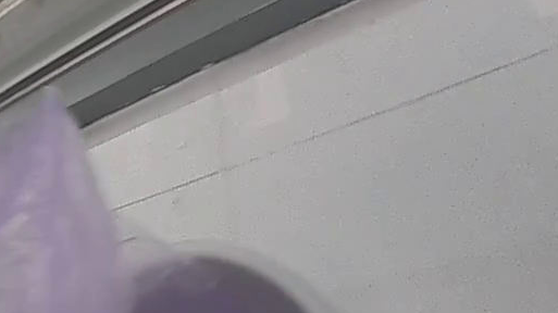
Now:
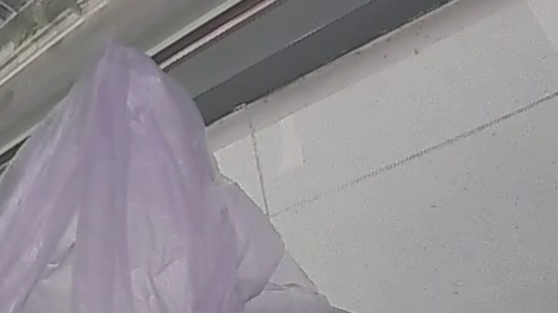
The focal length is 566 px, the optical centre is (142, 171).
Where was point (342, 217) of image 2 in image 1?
[291, 173]
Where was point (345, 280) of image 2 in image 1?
[291, 231]
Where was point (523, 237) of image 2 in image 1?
[451, 200]
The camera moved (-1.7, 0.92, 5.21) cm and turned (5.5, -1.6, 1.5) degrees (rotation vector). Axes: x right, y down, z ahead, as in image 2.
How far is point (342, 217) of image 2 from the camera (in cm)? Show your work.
Same point in image 1: (291, 173)
Lens distortion: too large to triangulate
Depth ~ 50.8 cm
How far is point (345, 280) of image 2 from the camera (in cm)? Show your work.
Same point in image 1: (291, 231)
Lens distortion: too large to triangulate
Depth ~ 48.4 cm
